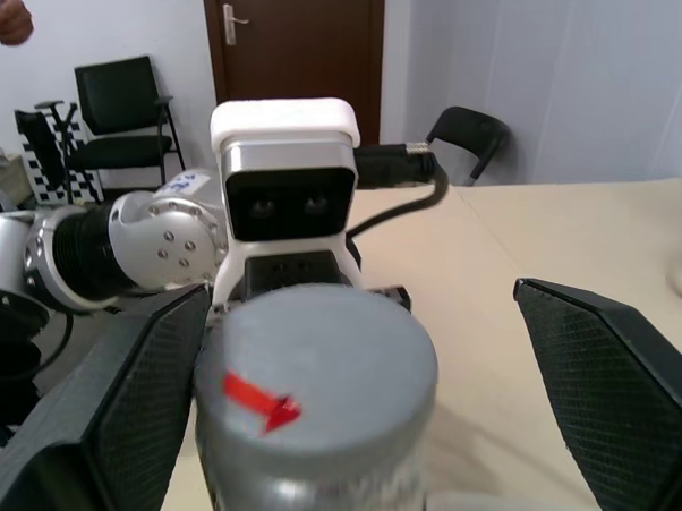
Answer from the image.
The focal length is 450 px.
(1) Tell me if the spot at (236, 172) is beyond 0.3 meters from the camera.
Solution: no
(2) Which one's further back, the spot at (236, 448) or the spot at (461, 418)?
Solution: the spot at (461, 418)
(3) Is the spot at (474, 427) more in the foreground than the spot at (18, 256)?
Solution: no
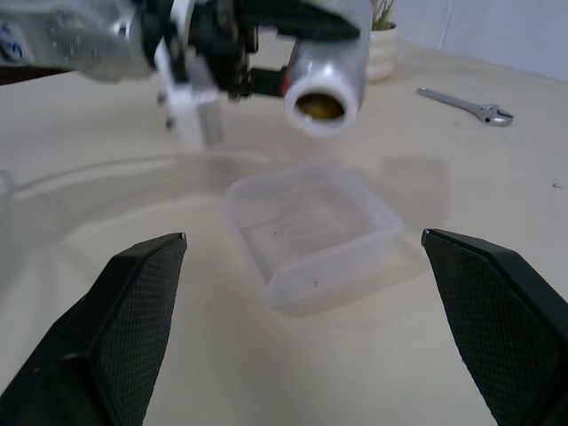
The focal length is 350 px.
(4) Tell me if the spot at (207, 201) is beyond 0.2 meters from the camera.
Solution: yes
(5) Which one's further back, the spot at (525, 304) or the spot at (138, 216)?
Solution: the spot at (138, 216)
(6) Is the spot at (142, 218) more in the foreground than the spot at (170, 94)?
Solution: no
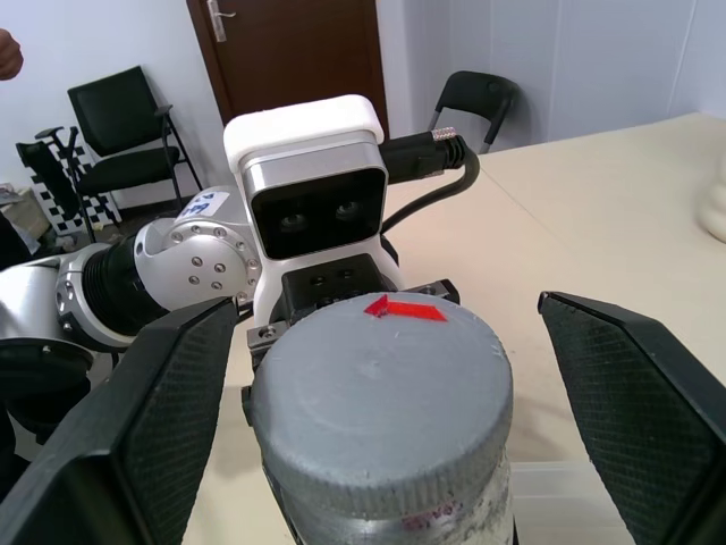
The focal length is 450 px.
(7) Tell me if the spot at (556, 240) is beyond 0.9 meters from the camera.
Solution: no
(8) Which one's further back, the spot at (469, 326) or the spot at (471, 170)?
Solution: the spot at (471, 170)
